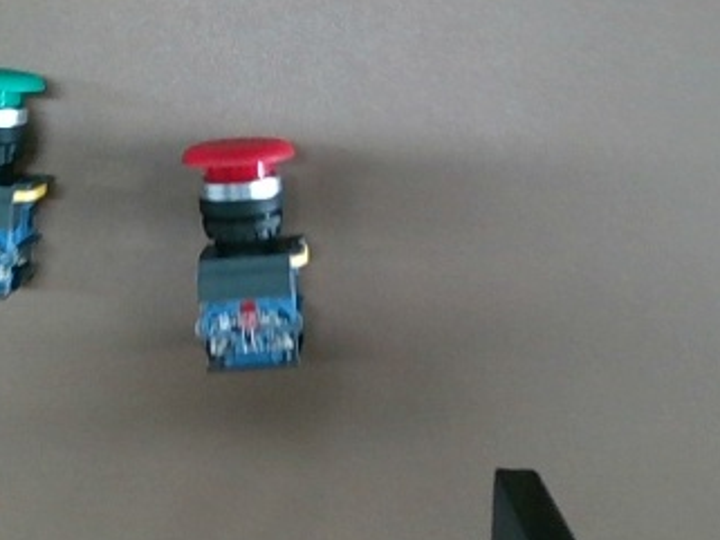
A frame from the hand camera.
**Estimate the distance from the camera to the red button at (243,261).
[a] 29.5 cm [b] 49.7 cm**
[a]

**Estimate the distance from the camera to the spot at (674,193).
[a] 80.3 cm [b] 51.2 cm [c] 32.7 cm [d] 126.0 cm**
[c]

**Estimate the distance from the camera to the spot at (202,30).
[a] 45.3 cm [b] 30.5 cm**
[b]

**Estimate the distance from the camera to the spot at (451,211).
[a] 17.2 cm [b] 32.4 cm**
[b]

